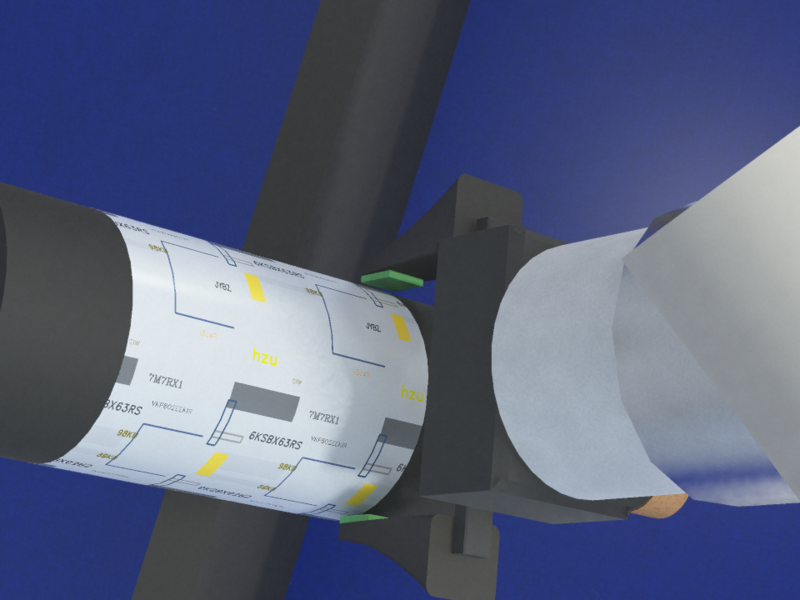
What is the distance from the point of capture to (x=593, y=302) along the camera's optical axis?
20.72 inches

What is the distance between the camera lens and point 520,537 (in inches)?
69.14

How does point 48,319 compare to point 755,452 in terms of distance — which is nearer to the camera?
point 755,452

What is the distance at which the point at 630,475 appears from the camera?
0.53 meters

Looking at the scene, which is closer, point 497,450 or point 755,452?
point 755,452

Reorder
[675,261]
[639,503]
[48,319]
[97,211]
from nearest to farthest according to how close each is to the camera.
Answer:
[675,261], [48,319], [97,211], [639,503]

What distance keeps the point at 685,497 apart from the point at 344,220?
257mm

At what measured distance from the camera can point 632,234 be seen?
542mm

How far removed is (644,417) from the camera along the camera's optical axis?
1.667 feet

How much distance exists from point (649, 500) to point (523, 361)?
7.92 inches

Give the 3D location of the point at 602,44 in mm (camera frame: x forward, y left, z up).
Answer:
(1788, -180, 227)

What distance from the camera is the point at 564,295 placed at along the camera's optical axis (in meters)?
0.54

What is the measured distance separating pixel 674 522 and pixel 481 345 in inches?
48.10

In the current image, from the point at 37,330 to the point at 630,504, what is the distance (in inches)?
10.59

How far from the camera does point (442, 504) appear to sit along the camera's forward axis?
0.64 metres

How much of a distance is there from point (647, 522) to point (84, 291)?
1263mm

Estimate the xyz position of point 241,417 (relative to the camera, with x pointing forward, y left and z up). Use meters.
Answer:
(0.582, 0.046, -0.034)

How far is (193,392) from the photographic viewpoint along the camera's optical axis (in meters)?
0.57

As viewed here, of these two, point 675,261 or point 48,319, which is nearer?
point 675,261

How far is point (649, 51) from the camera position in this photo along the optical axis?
5.864 ft

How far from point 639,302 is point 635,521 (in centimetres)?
127.3

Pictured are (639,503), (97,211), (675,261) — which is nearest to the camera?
(675,261)

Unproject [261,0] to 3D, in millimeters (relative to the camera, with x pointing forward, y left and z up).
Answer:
(1790, 124, 267)
